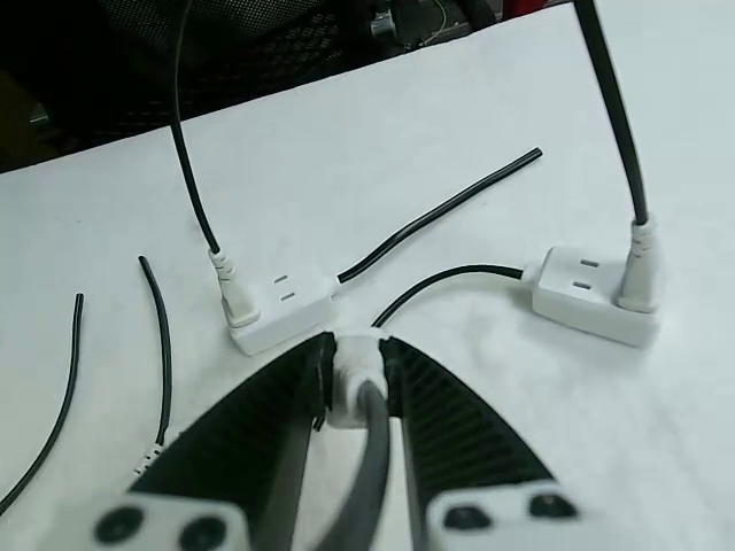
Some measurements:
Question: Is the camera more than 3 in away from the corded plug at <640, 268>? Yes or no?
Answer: yes

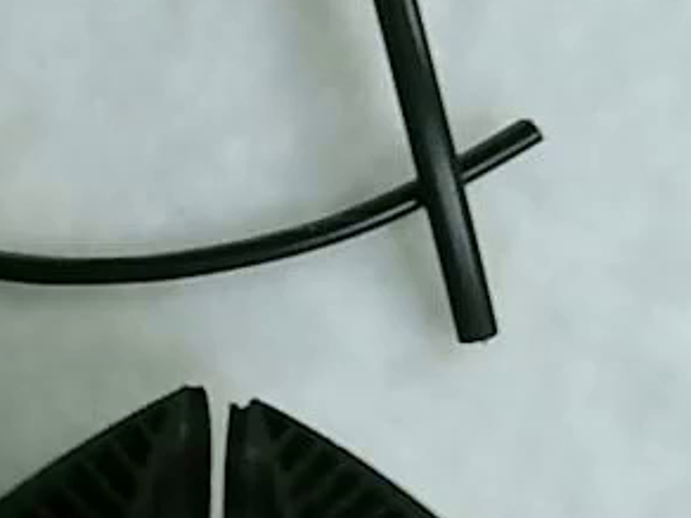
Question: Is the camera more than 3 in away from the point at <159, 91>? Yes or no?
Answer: yes

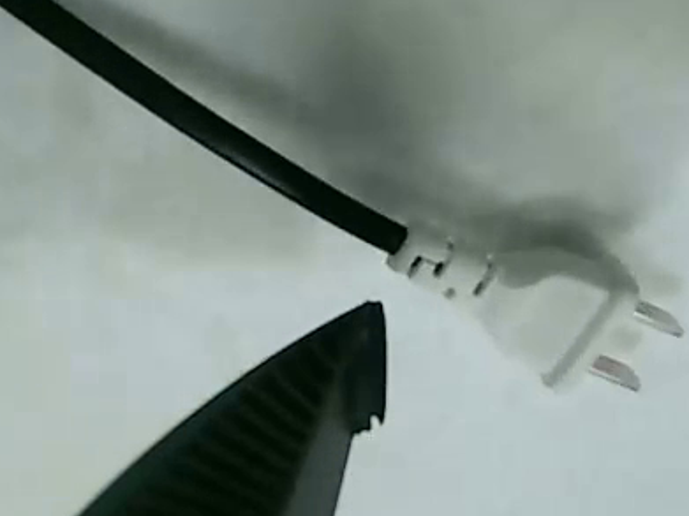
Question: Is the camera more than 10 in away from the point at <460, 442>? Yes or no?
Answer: no

